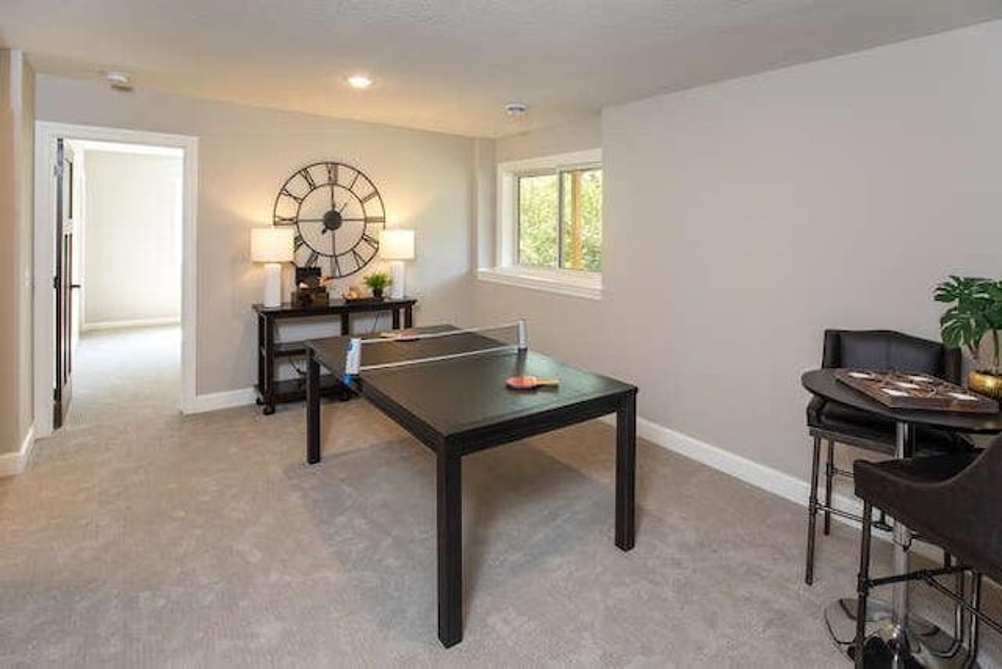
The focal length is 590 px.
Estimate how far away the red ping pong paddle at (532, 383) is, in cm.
241.4
